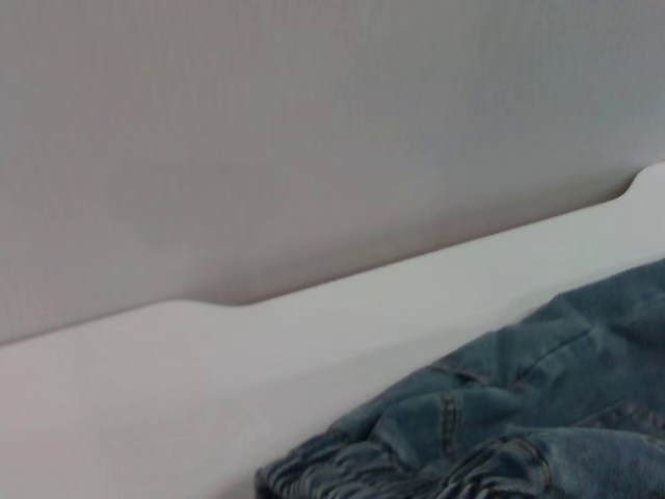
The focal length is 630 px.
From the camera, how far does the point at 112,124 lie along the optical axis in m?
0.329

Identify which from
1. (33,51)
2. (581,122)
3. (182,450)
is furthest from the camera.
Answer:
(581,122)

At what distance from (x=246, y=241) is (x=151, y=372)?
0.342ft

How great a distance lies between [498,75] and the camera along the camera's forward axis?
0.393 metres

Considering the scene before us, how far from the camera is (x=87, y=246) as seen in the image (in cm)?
38.2

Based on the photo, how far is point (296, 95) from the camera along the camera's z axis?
0.357 metres

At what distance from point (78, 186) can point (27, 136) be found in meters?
0.040

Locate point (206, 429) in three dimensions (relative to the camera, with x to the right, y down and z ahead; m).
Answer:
(-0.069, 0.103, 0.371)

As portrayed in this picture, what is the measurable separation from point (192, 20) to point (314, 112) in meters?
0.091

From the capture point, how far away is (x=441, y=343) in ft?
1.358

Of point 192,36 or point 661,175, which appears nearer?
point 192,36

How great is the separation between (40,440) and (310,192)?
0.717ft

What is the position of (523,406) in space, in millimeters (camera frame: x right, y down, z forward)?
(113, 88, 365)

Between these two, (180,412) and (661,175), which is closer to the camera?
(180,412)

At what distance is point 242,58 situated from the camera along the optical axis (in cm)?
32.9

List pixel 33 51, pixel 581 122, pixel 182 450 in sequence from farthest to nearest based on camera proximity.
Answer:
1. pixel 581 122
2. pixel 182 450
3. pixel 33 51

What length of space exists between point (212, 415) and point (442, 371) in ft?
0.460

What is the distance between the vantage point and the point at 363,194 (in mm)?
435

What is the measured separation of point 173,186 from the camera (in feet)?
1.219

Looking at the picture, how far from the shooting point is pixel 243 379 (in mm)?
394

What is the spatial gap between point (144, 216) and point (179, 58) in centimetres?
10.5

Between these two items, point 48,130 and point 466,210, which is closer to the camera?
point 48,130

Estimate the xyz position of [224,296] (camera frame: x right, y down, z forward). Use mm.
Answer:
(-73, 31, 460)
